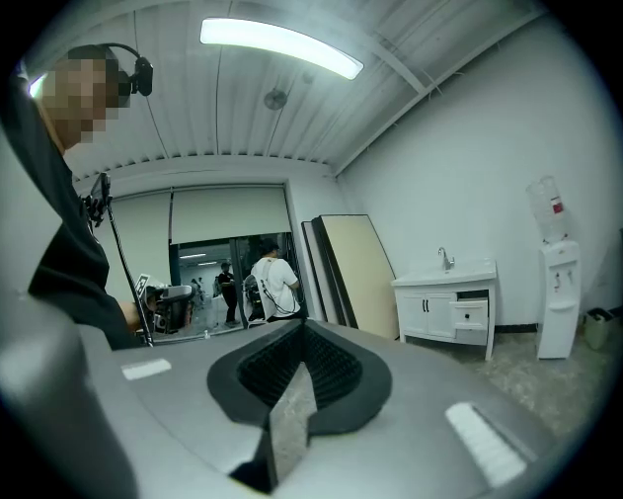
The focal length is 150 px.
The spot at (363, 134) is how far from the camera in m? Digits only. 1.90
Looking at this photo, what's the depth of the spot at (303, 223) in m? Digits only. 2.19
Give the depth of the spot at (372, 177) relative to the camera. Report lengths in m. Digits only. 2.17
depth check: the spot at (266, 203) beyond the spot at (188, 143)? Yes
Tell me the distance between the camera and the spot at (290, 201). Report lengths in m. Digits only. 2.34
